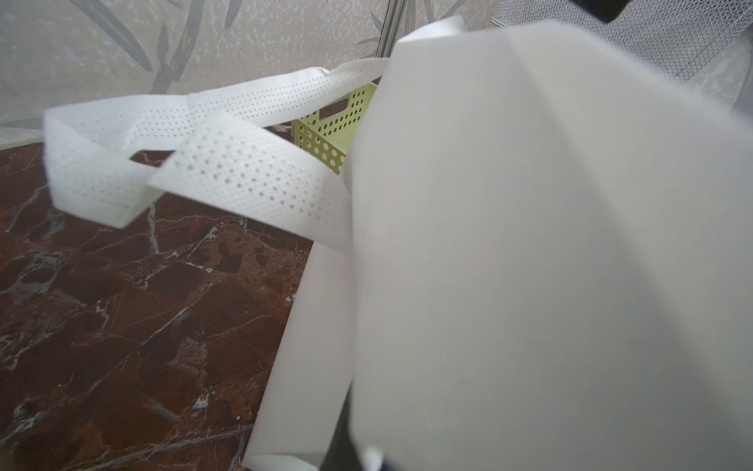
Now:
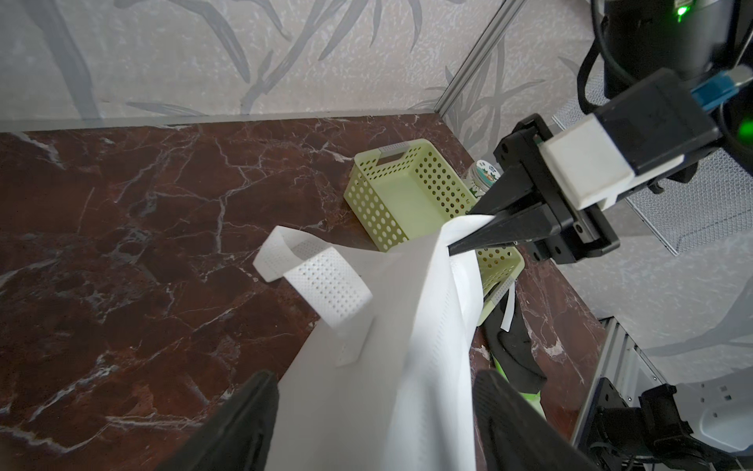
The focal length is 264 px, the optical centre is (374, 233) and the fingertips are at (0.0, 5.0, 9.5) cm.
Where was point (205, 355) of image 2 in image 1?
[162, 367]
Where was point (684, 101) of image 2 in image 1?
out of view
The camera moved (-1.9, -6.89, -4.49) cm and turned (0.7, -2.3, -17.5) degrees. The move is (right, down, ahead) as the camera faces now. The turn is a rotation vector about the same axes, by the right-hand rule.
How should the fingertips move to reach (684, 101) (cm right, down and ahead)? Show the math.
Same point in image 1: out of view, so can't triangulate
Depth ≈ 9.7 cm
Right of the camera ≈ 11.5 cm
Down from the camera ≈ -4.6 cm
Offset = (right, down, depth) − fingertips = (11.5, -4.6, 9.7) − (0.0, 5.0, 9.5) = (11.5, -9.6, 0.2) cm
Would closing now pinch that exact spot? no
